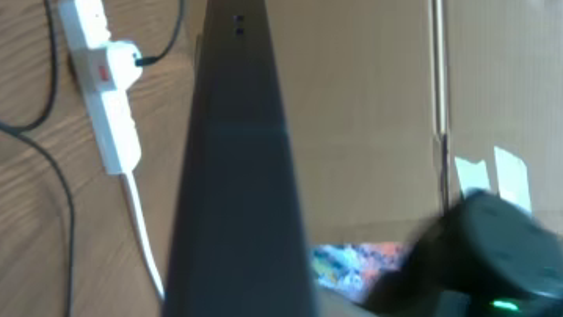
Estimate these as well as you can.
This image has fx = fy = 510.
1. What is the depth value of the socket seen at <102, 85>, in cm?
~53.0 centimetres
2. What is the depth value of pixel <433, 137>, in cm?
~95.6 centimetres
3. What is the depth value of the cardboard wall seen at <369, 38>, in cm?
~89.9 centimetres
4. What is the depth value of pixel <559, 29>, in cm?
~85.9 centimetres
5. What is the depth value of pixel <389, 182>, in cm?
~100.3 centimetres
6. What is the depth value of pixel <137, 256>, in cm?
~65.2 centimetres
